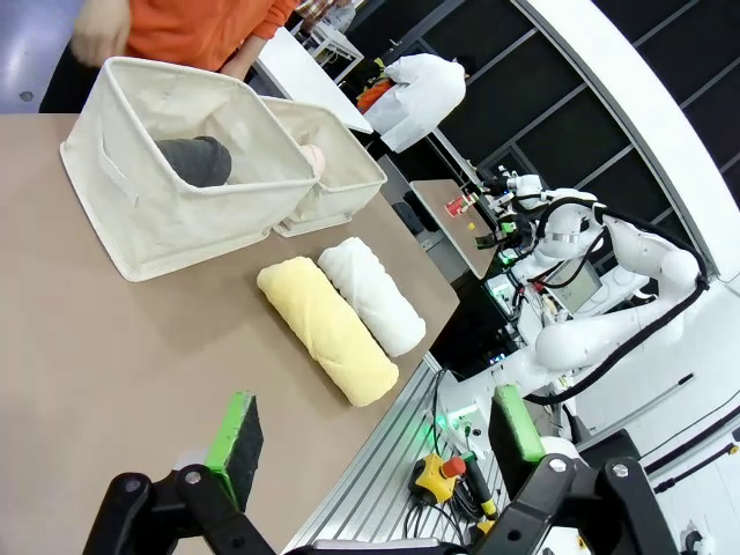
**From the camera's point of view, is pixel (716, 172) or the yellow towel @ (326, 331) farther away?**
pixel (716, 172)

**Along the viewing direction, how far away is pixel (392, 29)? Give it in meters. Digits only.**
4.14

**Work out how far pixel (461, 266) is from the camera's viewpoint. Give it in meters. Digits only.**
2.09

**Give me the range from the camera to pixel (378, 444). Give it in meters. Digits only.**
0.78

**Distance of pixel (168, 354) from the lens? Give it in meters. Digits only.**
0.39

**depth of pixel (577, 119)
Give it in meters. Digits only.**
3.75

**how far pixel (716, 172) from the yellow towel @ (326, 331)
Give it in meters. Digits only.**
4.48

